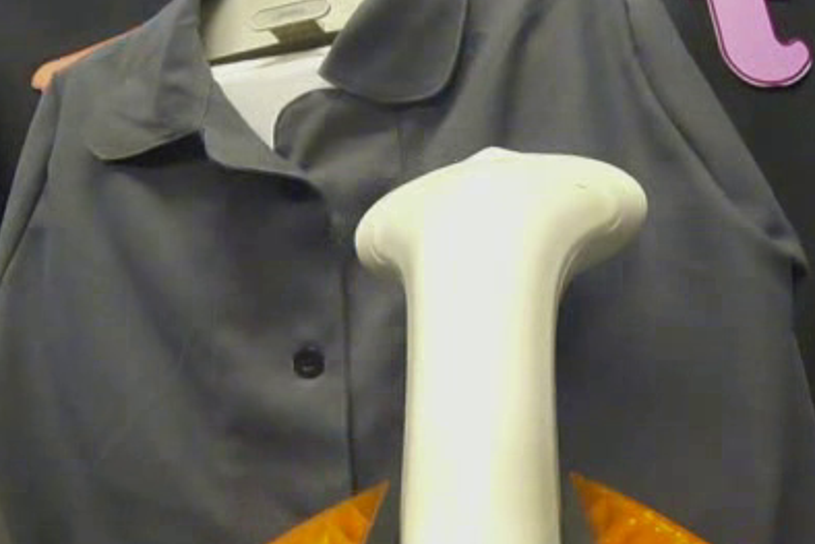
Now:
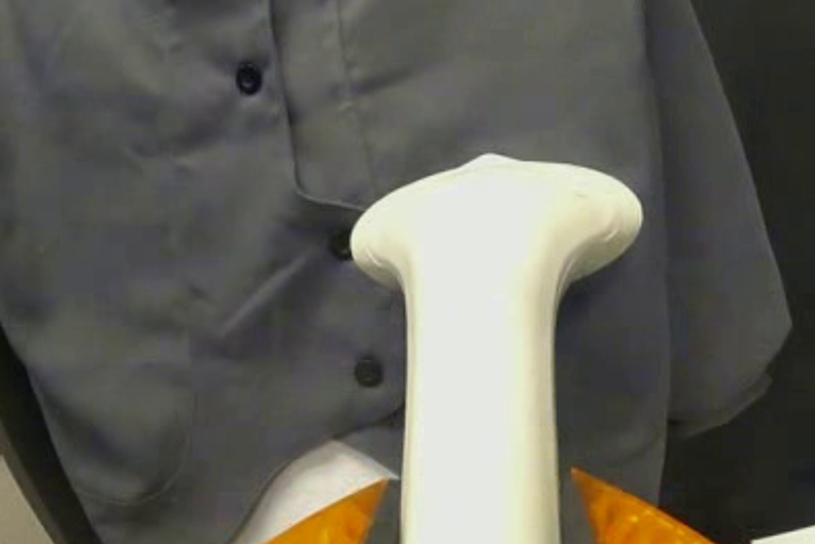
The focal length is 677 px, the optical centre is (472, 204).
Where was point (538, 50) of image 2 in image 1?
hidden
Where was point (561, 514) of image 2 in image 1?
on the gripper
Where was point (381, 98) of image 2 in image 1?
out of view
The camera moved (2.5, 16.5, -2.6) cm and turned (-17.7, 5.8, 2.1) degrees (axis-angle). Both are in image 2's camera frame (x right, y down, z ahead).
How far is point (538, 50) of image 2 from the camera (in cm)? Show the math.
Same point in image 1: hidden, so can't triangulate
Estimated depth ≈ 32.2 cm
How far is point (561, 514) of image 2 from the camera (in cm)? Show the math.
Same point in image 1: it moves with the camera, so can't triangulate
Estimated depth ≈ 11.4 cm
